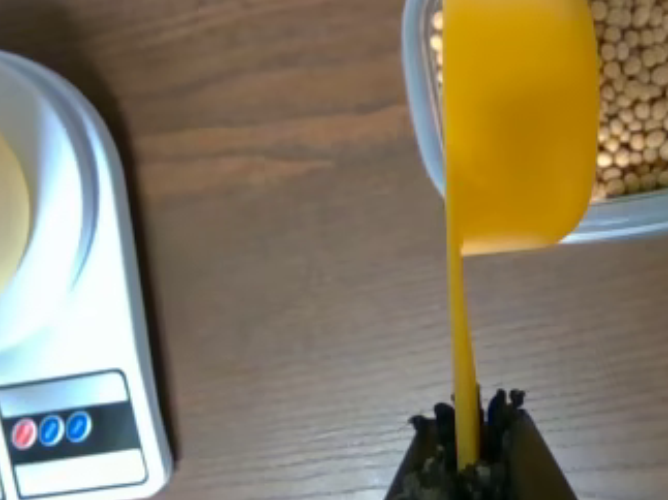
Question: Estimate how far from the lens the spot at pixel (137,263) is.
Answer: 13.7 inches

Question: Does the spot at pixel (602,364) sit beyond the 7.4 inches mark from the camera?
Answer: yes

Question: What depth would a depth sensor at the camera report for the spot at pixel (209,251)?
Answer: 13.3 inches

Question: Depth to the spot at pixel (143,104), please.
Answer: 13.7 inches

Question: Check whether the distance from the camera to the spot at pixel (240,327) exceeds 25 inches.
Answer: no

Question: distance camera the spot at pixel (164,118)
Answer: 13.6 inches

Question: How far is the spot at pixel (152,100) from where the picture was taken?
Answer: 13.7 inches

